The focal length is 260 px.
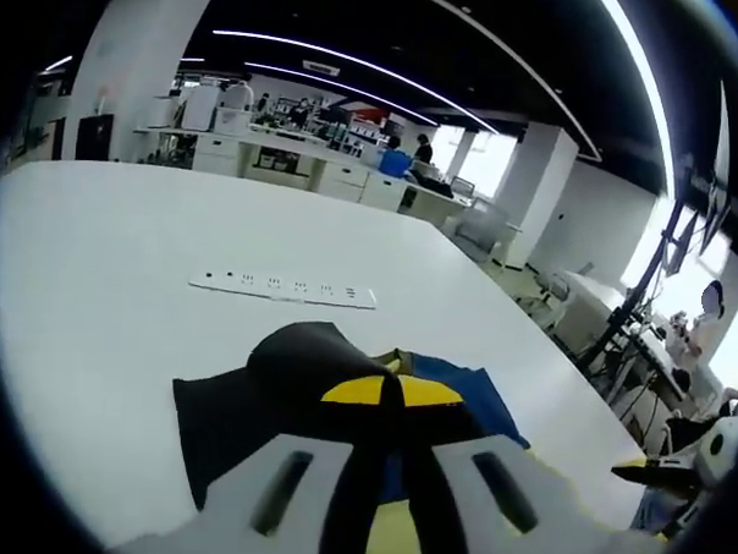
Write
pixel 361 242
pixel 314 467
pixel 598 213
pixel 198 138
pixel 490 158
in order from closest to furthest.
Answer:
1. pixel 314 467
2. pixel 361 242
3. pixel 198 138
4. pixel 598 213
5. pixel 490 158

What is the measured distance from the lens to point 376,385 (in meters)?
0.103

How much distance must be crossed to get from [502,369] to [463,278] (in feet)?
1.044

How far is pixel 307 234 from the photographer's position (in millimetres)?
555

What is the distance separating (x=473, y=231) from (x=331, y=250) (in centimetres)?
233.6

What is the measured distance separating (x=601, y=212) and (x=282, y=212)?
4.769 meters

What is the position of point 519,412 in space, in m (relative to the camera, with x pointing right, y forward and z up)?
(0.208, 0.281, -0.195)

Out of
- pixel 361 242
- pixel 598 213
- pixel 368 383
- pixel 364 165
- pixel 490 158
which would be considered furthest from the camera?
pixel 490 158

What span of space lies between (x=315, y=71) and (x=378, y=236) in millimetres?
5922

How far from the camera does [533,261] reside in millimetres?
4158

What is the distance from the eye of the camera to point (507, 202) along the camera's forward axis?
3773 mm

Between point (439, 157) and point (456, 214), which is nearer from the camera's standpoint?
point (456, 214)

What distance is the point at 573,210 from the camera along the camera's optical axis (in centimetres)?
340.4

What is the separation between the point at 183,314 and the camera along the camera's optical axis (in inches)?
10.03

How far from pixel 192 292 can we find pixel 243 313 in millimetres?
83

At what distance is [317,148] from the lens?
244.2 cm

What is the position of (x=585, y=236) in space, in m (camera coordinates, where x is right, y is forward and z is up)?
(3.652, 3.188, 0.658)

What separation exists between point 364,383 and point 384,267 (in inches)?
17.42

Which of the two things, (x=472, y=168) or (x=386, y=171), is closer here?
(x=386, y=171)

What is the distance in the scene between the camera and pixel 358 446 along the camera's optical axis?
0.068 m

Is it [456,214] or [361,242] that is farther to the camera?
[456,214]

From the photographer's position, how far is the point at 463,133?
513.2cm

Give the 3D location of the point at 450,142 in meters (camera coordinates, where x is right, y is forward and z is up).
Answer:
(1.935, 5.451, 3.272)
